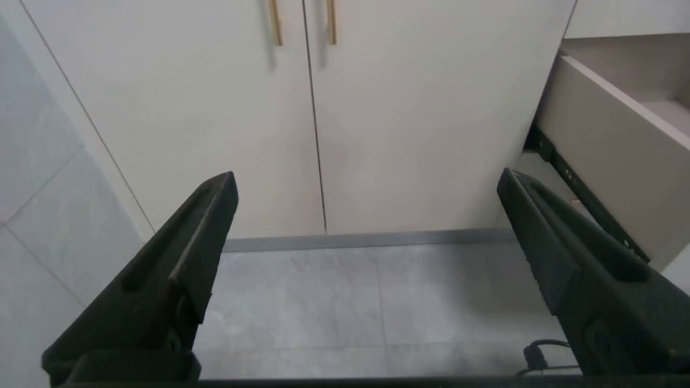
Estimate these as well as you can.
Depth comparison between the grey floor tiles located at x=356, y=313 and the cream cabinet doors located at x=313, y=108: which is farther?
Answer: The grey floor tiles.
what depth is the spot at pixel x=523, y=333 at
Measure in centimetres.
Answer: 76.6 centimetres.
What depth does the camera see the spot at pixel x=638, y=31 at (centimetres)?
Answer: 55.0 centimetres.
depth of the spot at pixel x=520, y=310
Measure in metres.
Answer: 0.802 metres.
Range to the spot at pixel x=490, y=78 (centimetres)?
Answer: 58.7 centimetres.
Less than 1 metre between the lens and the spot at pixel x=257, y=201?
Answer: Yes.
